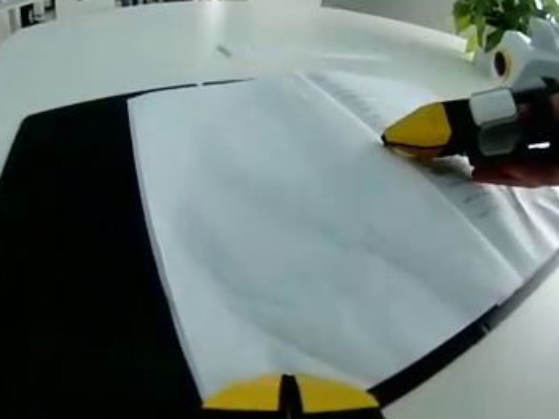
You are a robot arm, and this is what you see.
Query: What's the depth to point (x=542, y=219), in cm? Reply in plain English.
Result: The depth is 21.5 cm.
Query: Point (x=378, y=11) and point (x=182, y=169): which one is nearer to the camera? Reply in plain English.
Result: Point (x=182, y=169) is closer.
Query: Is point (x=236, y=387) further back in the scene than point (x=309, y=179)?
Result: no
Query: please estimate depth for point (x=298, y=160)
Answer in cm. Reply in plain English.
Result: It's 23.2 cm away.
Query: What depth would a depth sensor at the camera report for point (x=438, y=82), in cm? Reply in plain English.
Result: Point (x=438, y=82) sits about 48.8 cm away.
